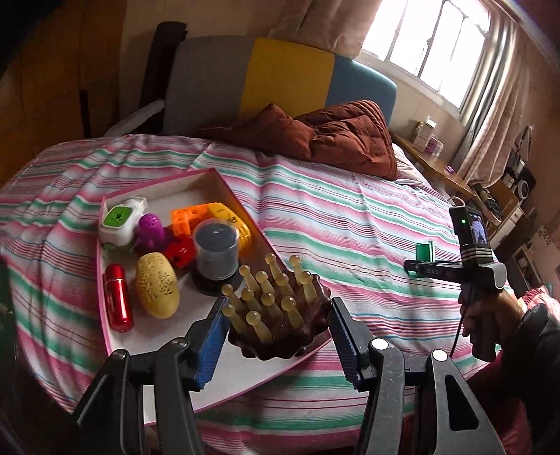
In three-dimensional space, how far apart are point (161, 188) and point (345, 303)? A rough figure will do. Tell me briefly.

That's roughly 31 cm.

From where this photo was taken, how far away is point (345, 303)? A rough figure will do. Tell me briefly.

Point (345, 303) sits about 24 cm away.

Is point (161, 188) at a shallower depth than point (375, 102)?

yes

